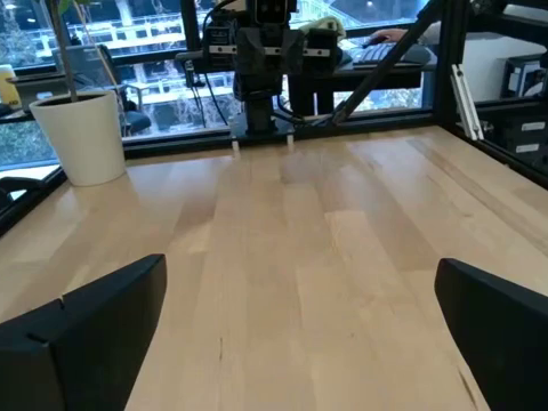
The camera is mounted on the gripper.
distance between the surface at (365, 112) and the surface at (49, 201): 0.622m
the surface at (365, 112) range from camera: 0.792m
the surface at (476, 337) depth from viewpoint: 0.090m
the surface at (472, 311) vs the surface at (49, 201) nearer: the surface at (472, 311)
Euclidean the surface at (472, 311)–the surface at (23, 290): 0.426m
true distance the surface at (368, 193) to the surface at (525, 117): 0.504m
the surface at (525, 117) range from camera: 0.757m
